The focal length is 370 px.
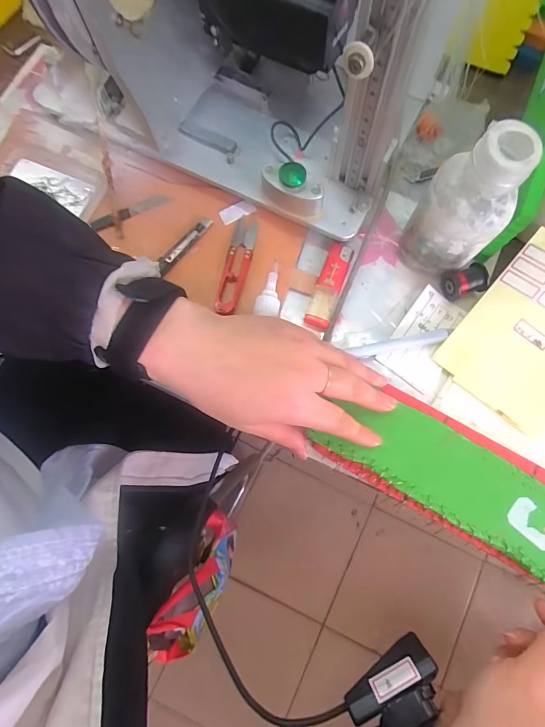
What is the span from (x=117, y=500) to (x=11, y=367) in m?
0.473

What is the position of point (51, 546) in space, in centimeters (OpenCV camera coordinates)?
(-13.1, 11.0, 22.5)

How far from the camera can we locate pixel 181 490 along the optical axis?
0.445 meters

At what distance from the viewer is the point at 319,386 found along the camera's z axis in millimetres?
259

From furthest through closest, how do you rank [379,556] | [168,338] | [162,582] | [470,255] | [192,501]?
[379,556]
[192,501]
[162,582]
[470,255]
[168,338]

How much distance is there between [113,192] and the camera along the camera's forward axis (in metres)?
0.379

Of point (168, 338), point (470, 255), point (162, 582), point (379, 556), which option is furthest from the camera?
point (379, 556)

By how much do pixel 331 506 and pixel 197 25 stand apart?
38.70 inches

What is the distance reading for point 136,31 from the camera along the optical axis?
28.5 centimetres

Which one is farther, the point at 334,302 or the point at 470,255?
the point at 334,302

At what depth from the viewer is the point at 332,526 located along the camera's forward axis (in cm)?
98.3

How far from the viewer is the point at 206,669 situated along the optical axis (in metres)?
0.910

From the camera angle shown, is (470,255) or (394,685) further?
(470,255)

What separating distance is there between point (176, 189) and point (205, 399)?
0.243 m

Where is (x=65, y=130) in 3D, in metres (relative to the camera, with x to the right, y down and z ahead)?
(-0.208, -0.235, 0.400)

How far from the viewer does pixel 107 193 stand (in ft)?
1.244

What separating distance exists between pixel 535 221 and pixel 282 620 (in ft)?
3.225

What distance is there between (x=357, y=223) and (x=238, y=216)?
0.117 metres

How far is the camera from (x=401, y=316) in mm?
343

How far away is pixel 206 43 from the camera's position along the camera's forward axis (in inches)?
14.63

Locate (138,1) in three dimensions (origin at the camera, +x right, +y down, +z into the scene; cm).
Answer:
(-9.6, -26.2, 28.8)

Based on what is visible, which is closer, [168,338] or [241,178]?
[168,338]

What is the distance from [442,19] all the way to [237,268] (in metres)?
0.225
